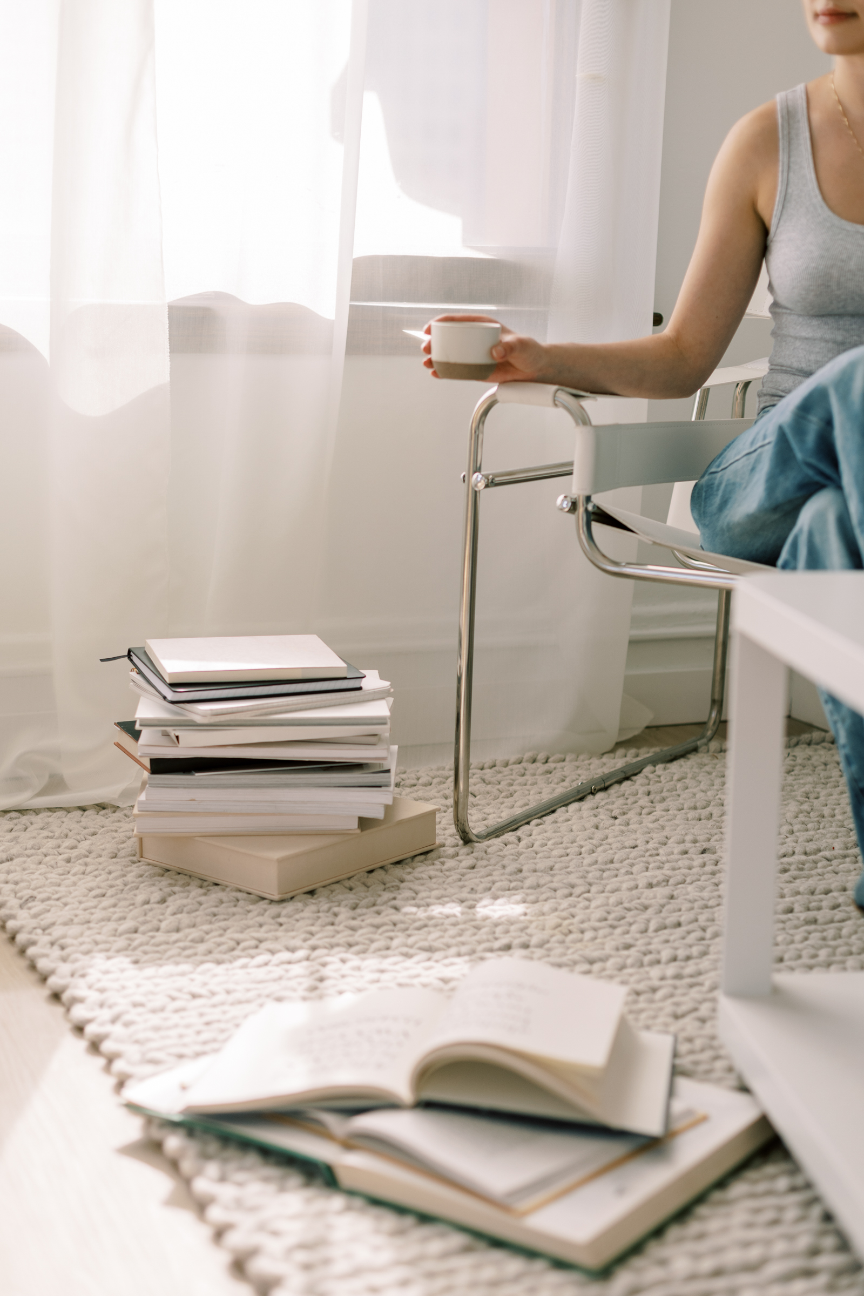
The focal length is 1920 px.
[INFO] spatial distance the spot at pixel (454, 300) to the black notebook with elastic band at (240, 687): 0.79 metres
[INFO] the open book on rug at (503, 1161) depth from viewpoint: 1.58 metres
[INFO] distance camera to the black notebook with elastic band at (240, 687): 2.25 metres
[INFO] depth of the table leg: 1.71 metres
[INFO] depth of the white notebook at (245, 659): 2.30 metres
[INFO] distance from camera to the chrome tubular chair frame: 2.25 metres
